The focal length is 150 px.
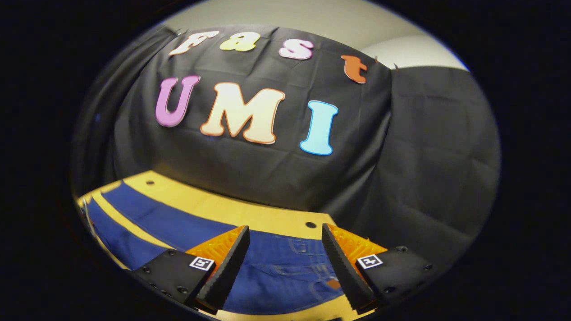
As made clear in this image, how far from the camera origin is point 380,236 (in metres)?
0.64

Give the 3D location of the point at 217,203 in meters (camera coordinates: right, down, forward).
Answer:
(-0.316, 0.226, 0.591)

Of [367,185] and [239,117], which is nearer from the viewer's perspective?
[239,117]

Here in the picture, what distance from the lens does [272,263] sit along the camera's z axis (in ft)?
0.98

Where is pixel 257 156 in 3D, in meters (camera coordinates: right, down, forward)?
(-0.124, -0.021, 0.618)

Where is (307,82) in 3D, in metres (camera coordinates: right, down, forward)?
(0.102, -0.422, 0.590)

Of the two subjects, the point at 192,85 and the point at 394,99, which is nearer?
the point at 192,85

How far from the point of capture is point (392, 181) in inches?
26.94

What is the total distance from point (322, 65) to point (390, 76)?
607 mm

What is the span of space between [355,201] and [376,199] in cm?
14.8

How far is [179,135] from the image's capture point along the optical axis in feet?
1.75

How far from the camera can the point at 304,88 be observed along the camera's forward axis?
23.32 inches

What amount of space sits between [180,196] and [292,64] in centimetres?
89.7

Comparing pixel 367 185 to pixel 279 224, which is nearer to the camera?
pixel 279 224

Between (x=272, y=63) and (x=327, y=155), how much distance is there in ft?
1.94

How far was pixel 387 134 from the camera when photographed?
0.75m

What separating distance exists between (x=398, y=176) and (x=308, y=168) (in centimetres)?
55.7

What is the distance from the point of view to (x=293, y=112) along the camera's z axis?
60.4 centimetres

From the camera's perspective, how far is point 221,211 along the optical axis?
1.777ft

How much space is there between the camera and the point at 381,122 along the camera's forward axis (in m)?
0.75

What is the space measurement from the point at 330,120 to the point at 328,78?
0.27m
